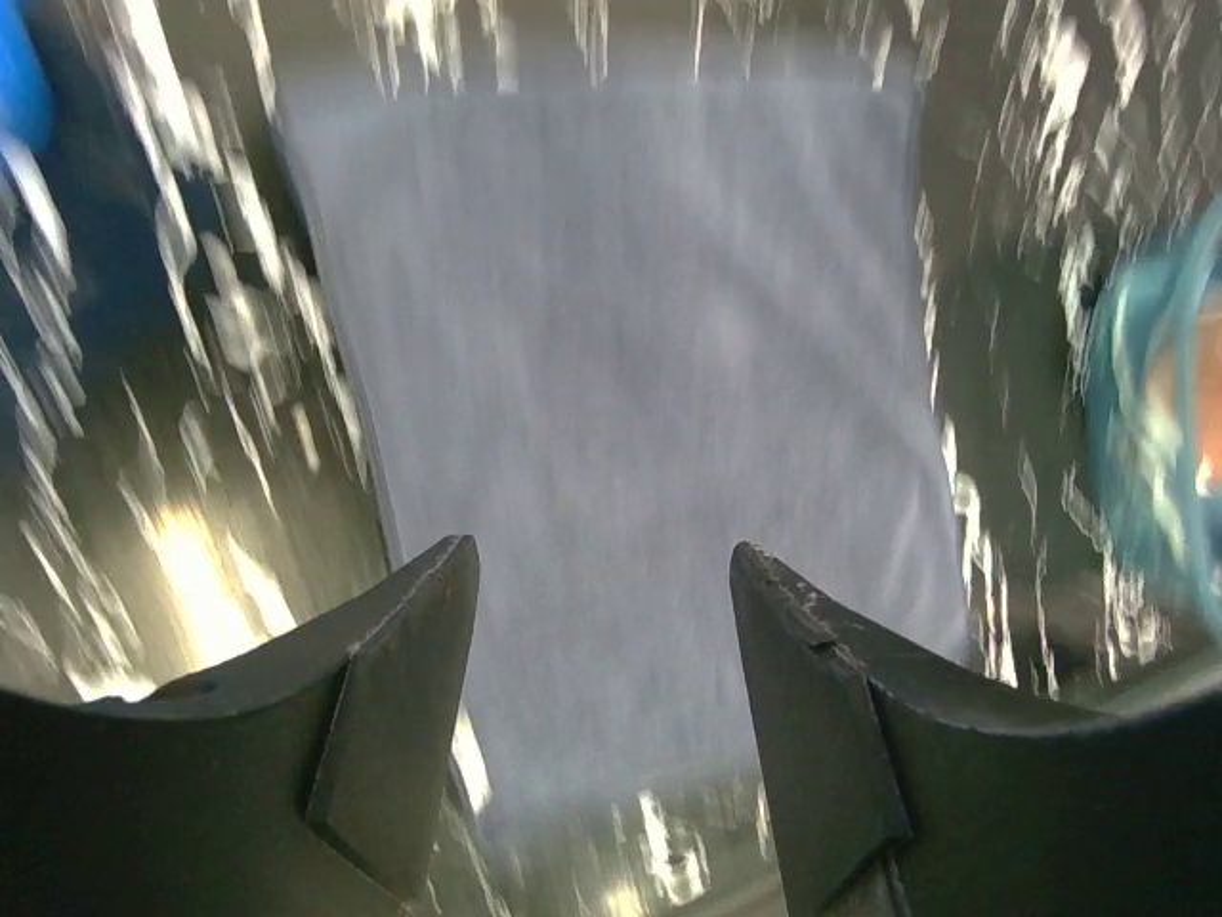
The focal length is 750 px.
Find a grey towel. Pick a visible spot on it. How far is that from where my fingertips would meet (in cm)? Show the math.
Where the fingertips would meet: pixel (604, 562), depth ~ 14.9 cm
Grey towel: pixel (625, 306), depth ~ 33.5 cm
Ahead = object depth - fingertip depth = 33.5 - 14.9 = 18.6 cm
Right of the fingertips ~ 0.7 cm
Down from the fingertips ~ -9.1 cm
Straight-line distance = sqrt(ahead**2 + right**2 + down**2) = sqrt(18.6**2 + 0.7**2 + (-9.1)**2) = 20.7 cm
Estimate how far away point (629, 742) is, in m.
0.35
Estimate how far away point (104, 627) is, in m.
0.28
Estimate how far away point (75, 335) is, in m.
0.27
